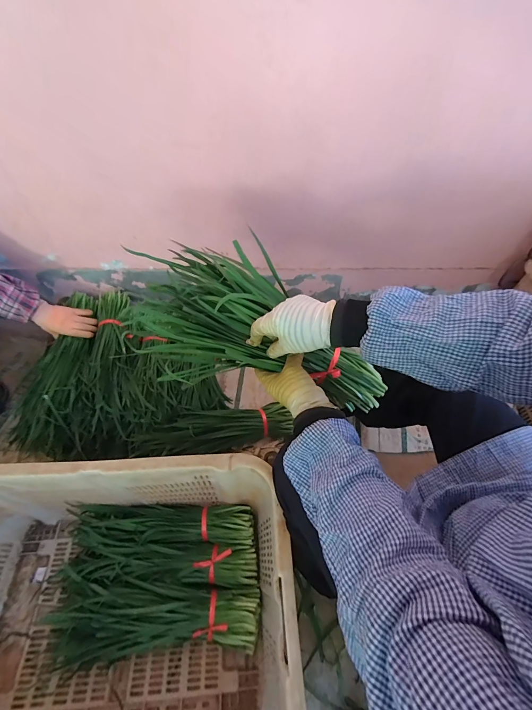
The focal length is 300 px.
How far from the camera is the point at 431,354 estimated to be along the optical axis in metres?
0.337

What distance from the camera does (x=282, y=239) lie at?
2.597 feet

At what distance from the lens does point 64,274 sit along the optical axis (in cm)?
81.9

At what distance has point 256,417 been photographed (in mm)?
821

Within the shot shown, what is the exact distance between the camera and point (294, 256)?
831mm

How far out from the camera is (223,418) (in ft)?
2.617

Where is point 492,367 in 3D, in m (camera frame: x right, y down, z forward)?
(0.232, 0.013, 0.304)

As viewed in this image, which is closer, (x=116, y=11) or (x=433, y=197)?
(x=116, y=11)

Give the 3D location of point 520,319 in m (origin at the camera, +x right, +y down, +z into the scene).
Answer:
(0.246, -0.035, 0.288)

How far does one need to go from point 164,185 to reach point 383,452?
89.3cm

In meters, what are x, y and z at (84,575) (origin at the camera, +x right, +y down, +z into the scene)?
(-0.375, 0.455, 0.615)

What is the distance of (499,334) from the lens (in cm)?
29.4

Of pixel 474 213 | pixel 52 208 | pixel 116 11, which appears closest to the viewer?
pixel 116 11

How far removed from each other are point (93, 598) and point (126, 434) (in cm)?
32.0

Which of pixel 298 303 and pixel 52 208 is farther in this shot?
pixel 52 208

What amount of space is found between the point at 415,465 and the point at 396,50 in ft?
3.241

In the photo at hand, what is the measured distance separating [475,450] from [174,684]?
71.9 cm

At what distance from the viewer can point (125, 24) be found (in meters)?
0.475

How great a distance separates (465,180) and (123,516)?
3.668 ft

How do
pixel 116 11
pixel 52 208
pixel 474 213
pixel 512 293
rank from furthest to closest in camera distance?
pixel 474 213, pixel 52 208, pixel 116 11, pixel 512 293

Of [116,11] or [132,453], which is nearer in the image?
[116,11]

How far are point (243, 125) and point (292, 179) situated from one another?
0.153 meters

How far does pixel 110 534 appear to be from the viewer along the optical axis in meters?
0.648
